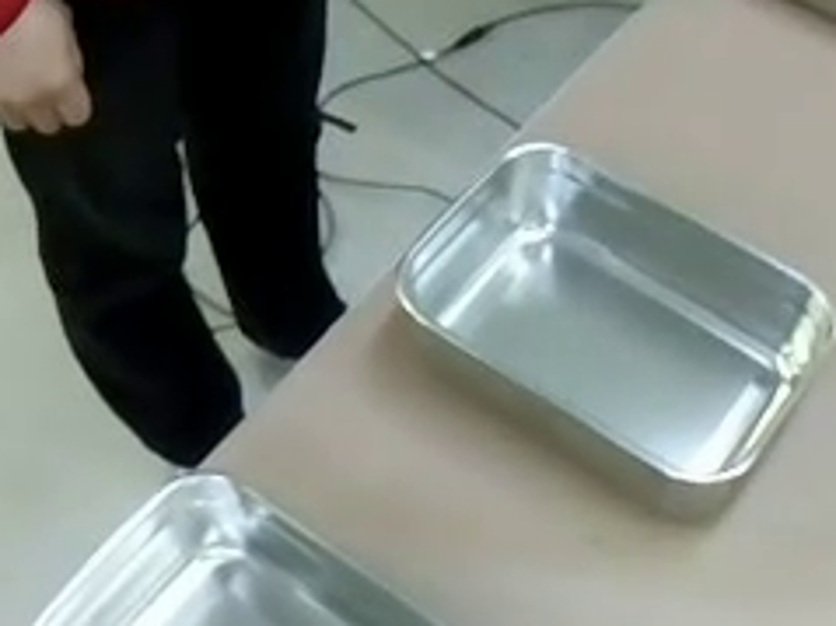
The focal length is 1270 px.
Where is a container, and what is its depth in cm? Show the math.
Position in the image: (631, 330)
Edge pixels: (450, 210), (778, 425)
Size in the image = √((778 − 450)² + (425 − 210)²) = 392 px
True size ≈ 18.3 cm
Depth = focal length × true size / size in the image = 1270 × 18.3 / 392 = 59.3 cm
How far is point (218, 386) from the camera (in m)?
1.435
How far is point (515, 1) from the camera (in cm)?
204.0
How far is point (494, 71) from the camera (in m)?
1.957
